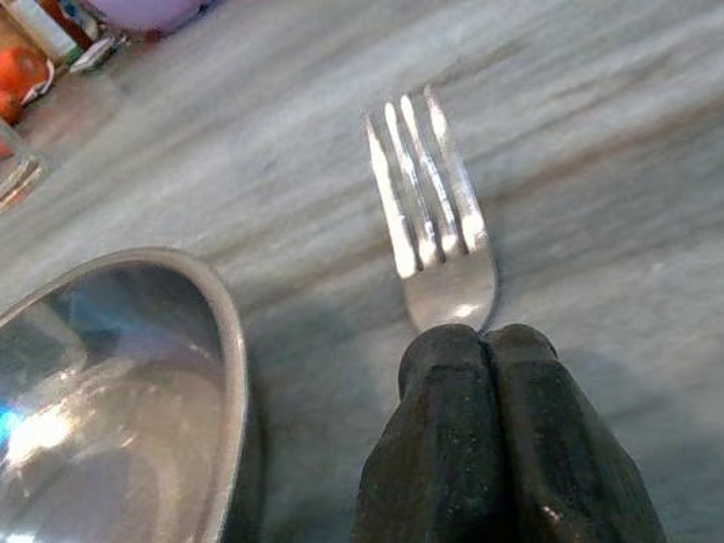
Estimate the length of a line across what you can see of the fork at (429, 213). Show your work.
True span ~ 2.5 cm
Edge pixels: (387, 224), (476, 202)
Apparent span = sqrt((476 - 387)**2 + (224 - 202)**2) = 92 px
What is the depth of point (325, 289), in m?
0.15
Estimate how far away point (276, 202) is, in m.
0.19
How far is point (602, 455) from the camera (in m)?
0.07
